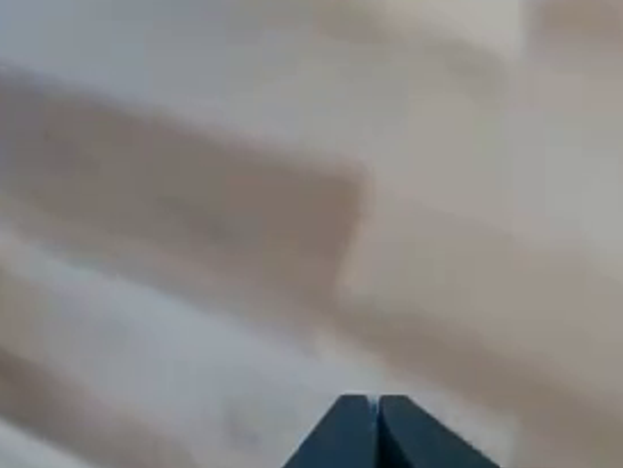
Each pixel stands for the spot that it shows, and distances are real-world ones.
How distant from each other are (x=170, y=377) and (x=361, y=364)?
0.148 ft

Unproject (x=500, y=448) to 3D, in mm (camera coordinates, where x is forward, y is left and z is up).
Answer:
(147, -39, -44)

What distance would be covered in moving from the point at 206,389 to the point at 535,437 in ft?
0.237

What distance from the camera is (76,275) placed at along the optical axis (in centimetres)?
18.5

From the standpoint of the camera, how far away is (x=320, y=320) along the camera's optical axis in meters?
0.166

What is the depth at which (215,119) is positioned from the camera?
0.192 m

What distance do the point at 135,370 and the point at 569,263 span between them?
10.1 centimetres

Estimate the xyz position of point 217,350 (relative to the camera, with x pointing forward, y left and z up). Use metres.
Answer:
(0.169, 0.022, -0.027)

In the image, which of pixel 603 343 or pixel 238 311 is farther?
pixel 238 311

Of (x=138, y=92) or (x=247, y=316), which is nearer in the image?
(x=247, y=316)

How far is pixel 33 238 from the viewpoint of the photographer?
0.192m

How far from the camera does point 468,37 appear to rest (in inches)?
7.22

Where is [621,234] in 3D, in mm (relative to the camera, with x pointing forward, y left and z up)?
(157, -66, 0)

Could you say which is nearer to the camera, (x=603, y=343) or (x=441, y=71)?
(x=603, y=343)

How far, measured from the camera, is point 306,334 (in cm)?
16.5

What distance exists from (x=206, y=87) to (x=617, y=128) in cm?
10.1

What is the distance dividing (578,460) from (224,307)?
0.084m

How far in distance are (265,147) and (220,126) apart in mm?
14

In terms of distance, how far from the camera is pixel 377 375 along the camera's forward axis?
158mm

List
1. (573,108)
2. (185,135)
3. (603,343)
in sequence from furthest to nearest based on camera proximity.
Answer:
(185,135) → (573,108) → (603,343)

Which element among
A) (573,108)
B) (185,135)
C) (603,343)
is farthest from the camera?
(185,135)

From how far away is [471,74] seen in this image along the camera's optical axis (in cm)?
18.0

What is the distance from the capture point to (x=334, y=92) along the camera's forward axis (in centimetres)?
18.7
